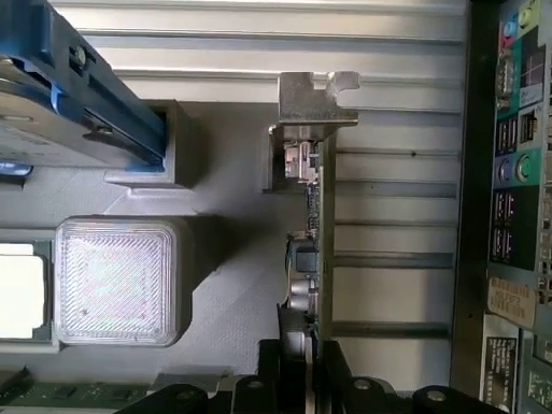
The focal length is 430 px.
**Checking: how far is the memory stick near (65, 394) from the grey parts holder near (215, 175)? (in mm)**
139 mm

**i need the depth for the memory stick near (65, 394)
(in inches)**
8.4 in

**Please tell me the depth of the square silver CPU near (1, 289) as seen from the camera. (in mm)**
210 mm

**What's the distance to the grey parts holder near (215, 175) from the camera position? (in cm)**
23.0 cm

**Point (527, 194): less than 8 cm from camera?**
nope

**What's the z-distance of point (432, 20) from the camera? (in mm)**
238 mm

